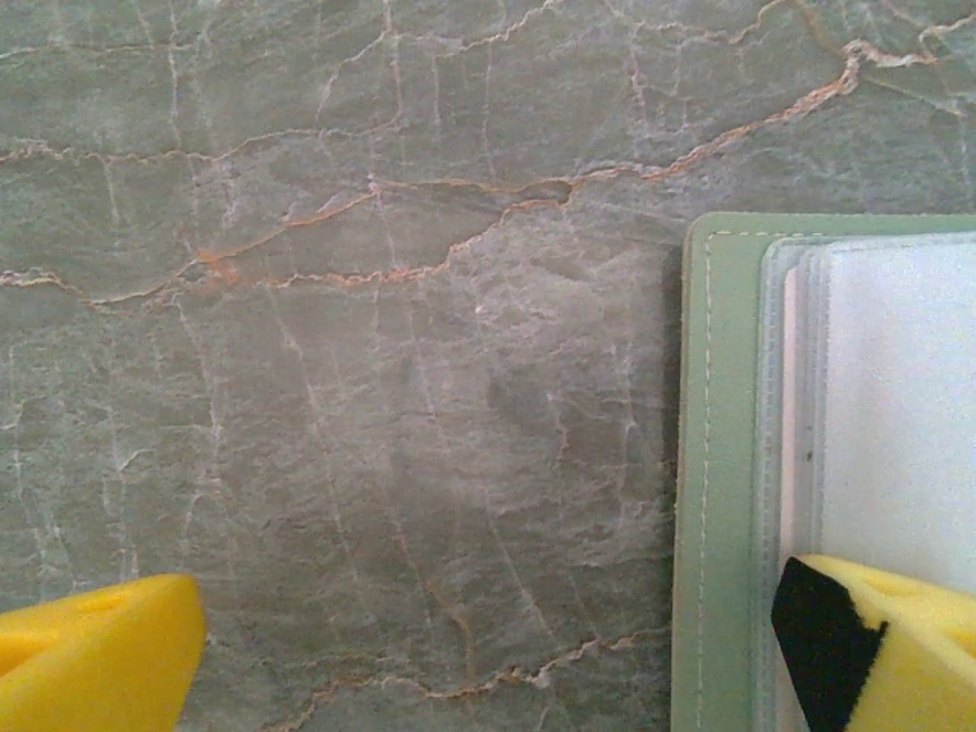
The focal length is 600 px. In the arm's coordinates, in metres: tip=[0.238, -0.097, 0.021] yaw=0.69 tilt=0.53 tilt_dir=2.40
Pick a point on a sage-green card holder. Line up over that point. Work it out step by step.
Sage-green card holder: at (723, 690)
Where the gripper would land: (495, 566)
Gap right in the image ≈ 0.039 m
Gap up in the image ≈ -0.020 m
Image right, in the arm's axes = (cos(yaw), sin(yaw)) = (cos(0.69), sin(0.69)) = (0.771, 0.637)
Image up, in the arm's axes = (-sin(yaw), cos(yaw)) = (-0.637, 0.771)
Move = gap right * image right + gap up * image up = 0.039 * (0.771, 0.637) + (-0.020) * (-0.637, 0.771) = (0.043, 0.009) m
New position = tip + move = (0.238, -0.097) + (0.043, 0.009) = (0.281, -0.088) m
Distance to move = sqrt(0.043^2 + 0.009^2) = 0.044 m
Lined up before the move (within 0.02 m)? 0.044 >= 0.02, so no
